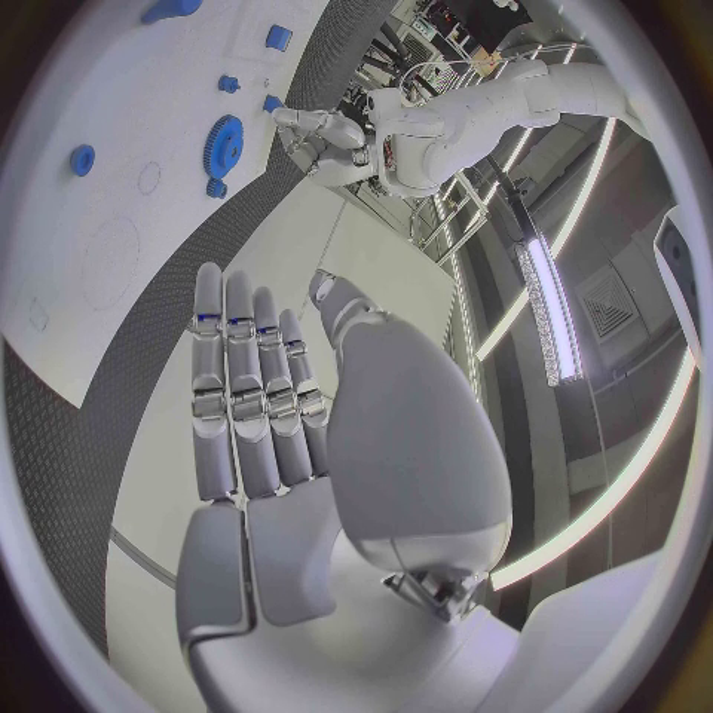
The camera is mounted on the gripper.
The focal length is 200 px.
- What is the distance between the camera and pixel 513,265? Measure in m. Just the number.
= 2.120
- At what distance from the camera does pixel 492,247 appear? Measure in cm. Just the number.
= 244.4
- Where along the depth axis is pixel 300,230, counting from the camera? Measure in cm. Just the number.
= 120.3
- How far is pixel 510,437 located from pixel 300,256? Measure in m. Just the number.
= 2.503
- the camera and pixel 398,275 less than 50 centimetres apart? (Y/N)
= N
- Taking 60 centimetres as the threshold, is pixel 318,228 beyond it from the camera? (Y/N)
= Y
